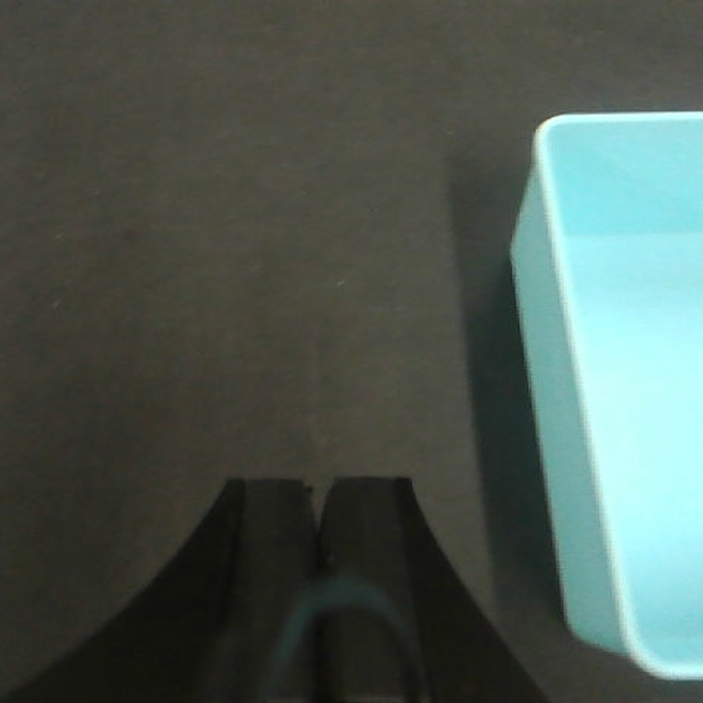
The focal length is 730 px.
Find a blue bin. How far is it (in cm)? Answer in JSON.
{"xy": [652, 250], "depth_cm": 41.8}
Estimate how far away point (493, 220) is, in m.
0.438
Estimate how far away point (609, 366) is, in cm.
39.5
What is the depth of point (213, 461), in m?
0.385
